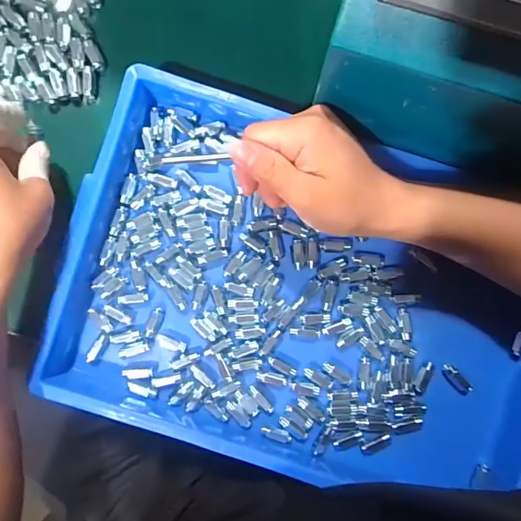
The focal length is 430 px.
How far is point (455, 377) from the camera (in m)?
0.383
